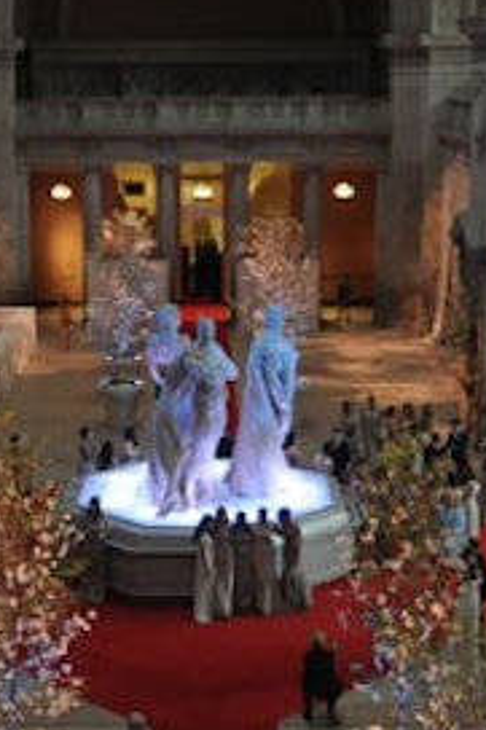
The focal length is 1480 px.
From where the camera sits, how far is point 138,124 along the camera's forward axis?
42.6m

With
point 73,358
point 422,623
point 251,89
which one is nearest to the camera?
point 422,623

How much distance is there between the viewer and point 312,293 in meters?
40.4

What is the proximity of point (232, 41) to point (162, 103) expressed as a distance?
7.93 meters

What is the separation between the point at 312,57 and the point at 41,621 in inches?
1521

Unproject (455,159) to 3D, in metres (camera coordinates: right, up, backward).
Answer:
(5.45, 5.28, -38.45)

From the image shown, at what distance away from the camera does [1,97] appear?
41.5m

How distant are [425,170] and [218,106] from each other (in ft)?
20.5

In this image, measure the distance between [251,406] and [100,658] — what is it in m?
4.94

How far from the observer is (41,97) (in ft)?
155

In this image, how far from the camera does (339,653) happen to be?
1827 cm

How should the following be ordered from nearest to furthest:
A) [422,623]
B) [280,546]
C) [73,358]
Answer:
[422,623]
[280,546]
[73,358]

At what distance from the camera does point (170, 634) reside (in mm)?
18870

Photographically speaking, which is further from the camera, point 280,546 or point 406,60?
point 406,60

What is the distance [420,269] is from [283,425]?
2125 cm

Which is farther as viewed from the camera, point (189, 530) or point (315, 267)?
point (315, 267)

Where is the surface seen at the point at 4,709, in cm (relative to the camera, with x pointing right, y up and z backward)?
(-197, -284, -1207)

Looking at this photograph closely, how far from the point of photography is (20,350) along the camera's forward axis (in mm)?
37014

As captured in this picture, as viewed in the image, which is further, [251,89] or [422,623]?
[251,89]

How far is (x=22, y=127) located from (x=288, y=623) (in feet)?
86.0

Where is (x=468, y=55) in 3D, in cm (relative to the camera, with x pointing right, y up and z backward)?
(614, 846, -4081)

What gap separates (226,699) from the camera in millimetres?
16786

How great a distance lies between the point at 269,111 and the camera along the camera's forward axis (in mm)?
43025
